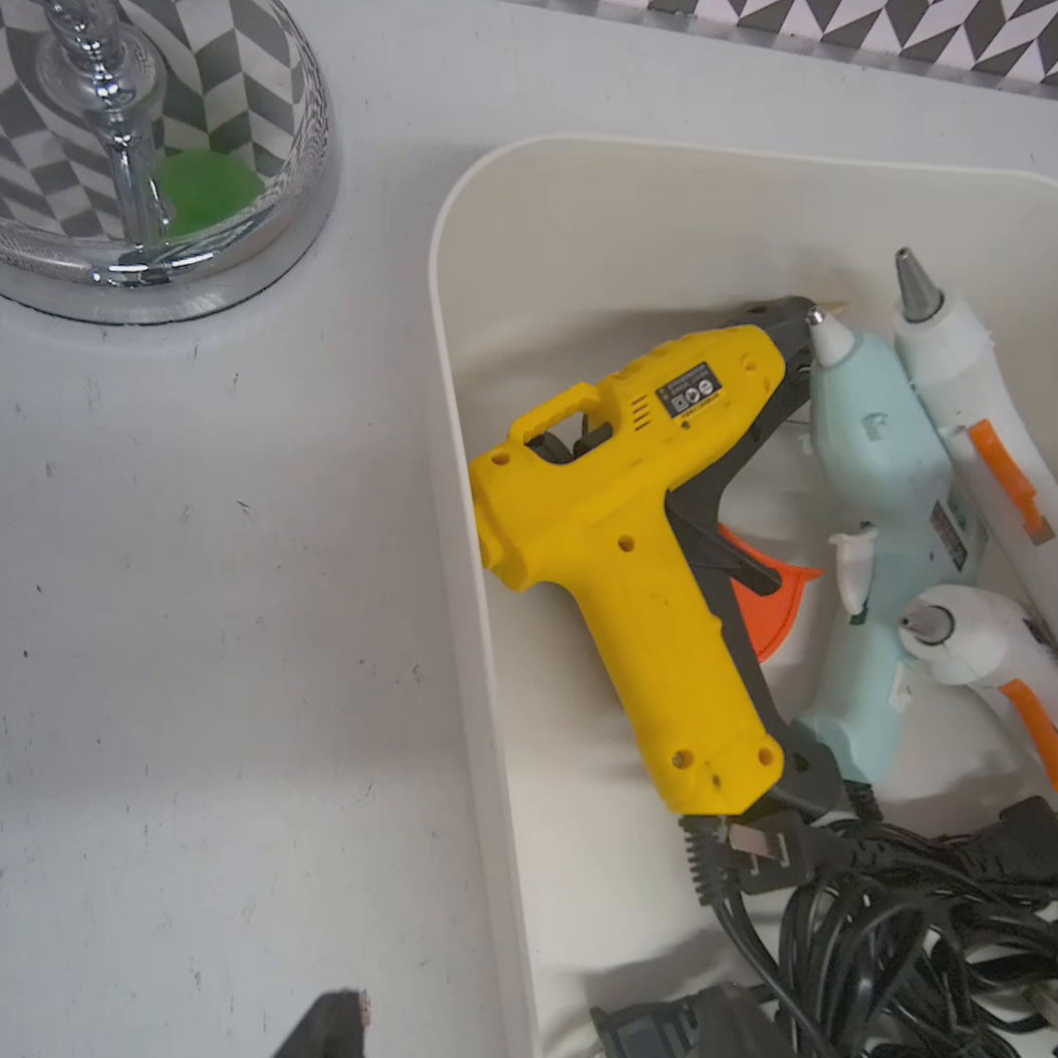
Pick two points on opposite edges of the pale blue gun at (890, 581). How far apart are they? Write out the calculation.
Actual span ~ 13.3 cm
Opposite edges: (887, 777), (895, 351)
Span in pixels = sqrt((895 - 887)**2 + (777 - 351)**2) = 426 px
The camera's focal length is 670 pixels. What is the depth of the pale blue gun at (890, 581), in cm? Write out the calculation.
Distance from the camera = focal length * actual span / span in pixels = 670 * 13.3 / 426 = 20.9 cm
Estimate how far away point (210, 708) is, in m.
0.207
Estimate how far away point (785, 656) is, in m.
0.246
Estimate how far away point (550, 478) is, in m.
0.195
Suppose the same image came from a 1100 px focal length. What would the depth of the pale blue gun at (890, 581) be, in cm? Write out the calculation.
Distance from the camera = focal length * actual span / span in pixels = 1100 * 13.3 / 426 = 34.3 cm
